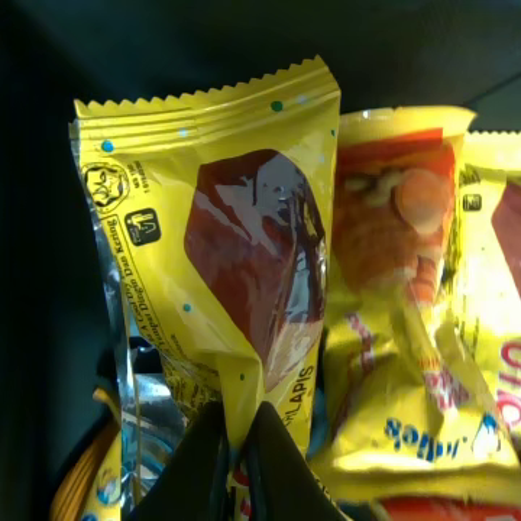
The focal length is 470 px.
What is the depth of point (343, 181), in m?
0.130
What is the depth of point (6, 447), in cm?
10.5
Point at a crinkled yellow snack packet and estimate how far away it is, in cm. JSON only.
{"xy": [207, 164], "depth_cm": 7.7}
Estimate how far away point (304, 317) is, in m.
0.083
